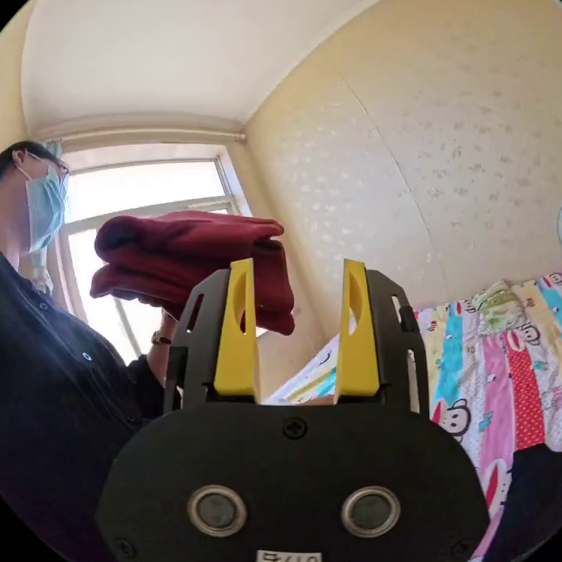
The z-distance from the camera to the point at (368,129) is 1.340m.
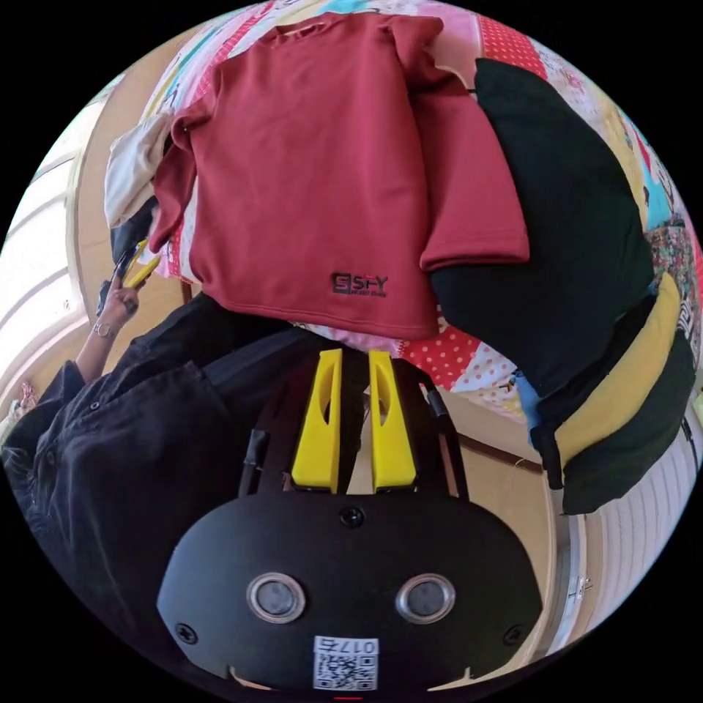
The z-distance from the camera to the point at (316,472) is 0.061m.
